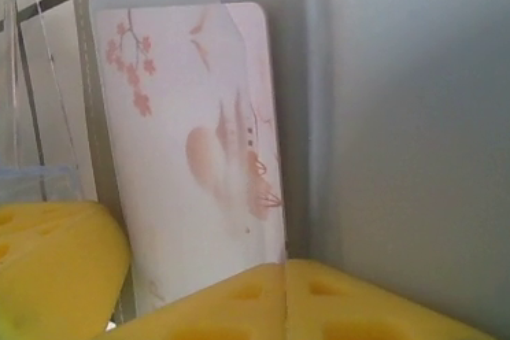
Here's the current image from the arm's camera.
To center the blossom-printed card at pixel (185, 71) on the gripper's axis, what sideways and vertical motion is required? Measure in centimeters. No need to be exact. You'd move 2 centimeters to the left and 3 centimeters up.
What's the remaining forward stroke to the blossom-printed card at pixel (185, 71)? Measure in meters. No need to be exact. 0.02 meters forward.
